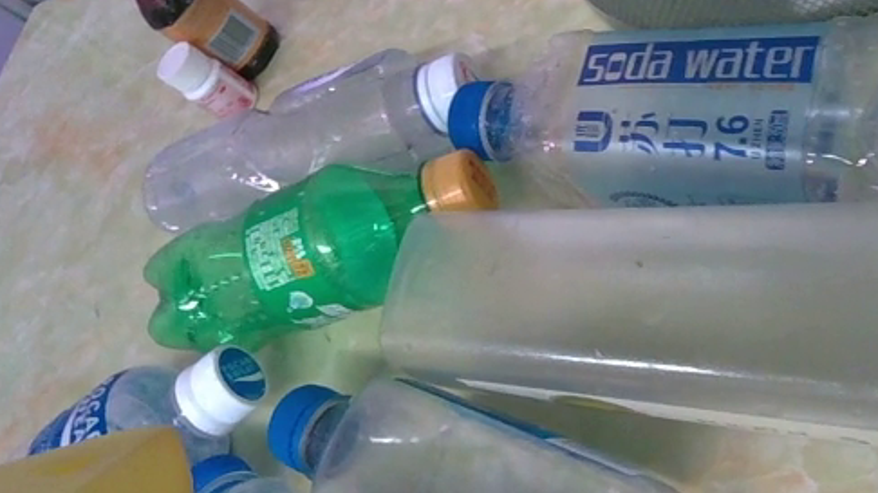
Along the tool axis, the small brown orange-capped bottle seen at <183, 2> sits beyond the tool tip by 32.7 cm.
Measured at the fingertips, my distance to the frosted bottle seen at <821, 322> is 10.0 cm.
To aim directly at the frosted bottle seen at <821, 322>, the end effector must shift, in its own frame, down.
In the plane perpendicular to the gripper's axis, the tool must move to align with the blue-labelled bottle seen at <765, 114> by 6.6 cm right and 0.6 cm up.
